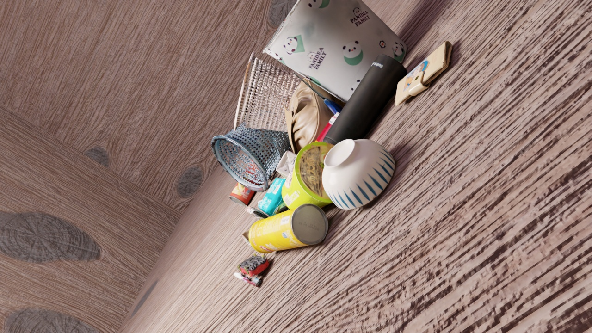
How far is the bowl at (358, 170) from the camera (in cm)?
65.2
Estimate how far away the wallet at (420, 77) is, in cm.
72.5
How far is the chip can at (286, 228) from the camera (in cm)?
78.8
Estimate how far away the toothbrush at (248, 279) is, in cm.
92.1
